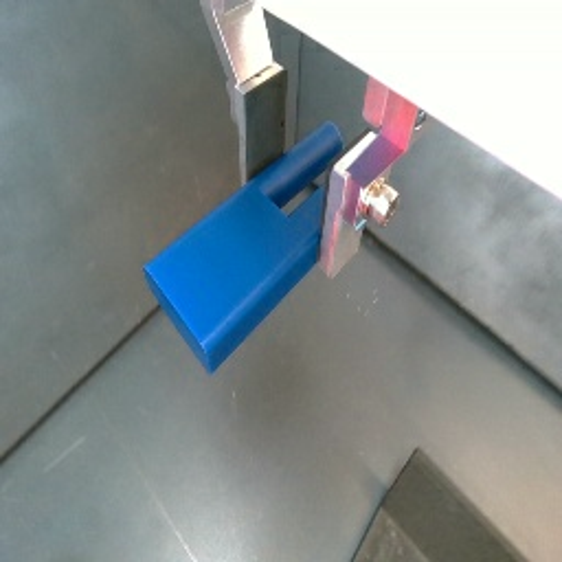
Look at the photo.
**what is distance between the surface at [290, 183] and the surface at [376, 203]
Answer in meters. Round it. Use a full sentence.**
The surface at [376, 203] lies at a distance from the surface at [290, 183] of about 0.05 m.

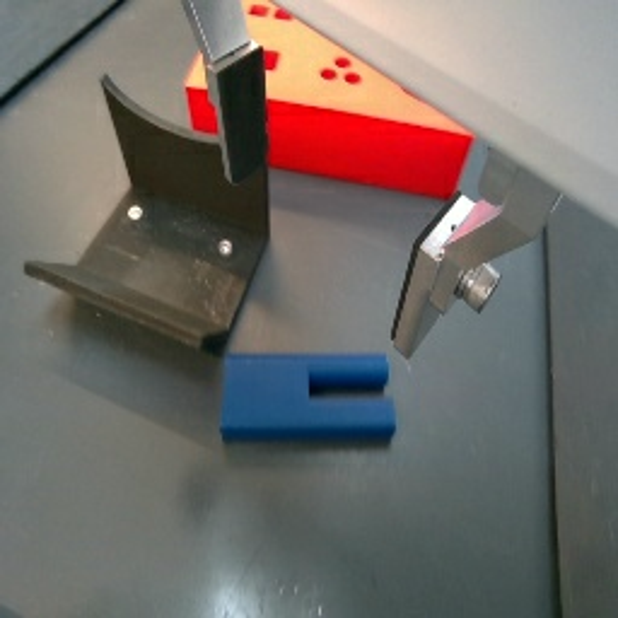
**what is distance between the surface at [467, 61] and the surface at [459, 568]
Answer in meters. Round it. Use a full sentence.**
The surface at [459, 568] lies at a distance from the surface at [467, 61] of about 0.19 m.

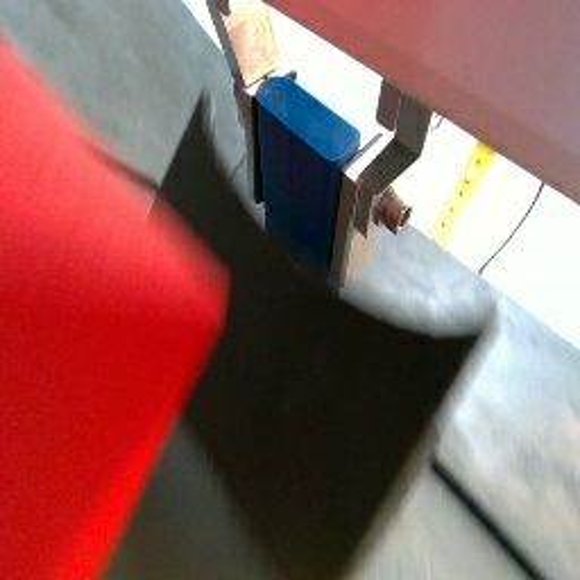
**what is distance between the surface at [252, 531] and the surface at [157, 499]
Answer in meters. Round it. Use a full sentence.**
The surface at [157, 499] lies at a distance from the surface at [252, 531] of about 0.03 m.

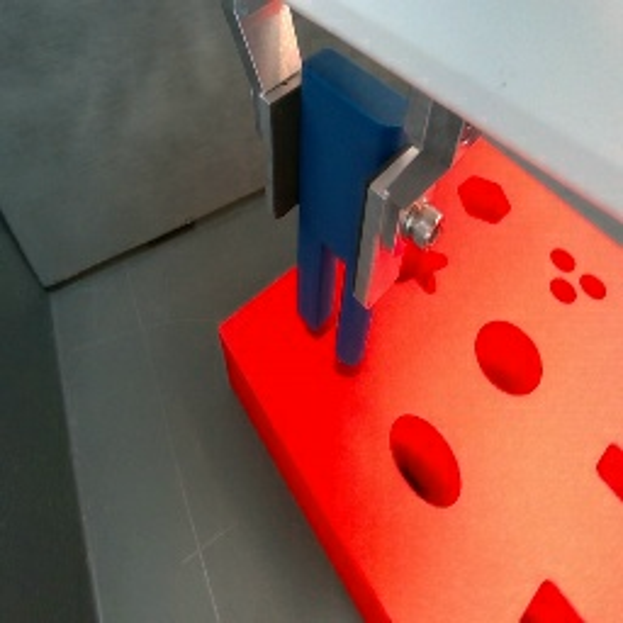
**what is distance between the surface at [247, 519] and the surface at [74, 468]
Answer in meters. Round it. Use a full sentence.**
The surface at [74, 468] lies at a distance from the surface at [247, 519] of about 0.11 m.

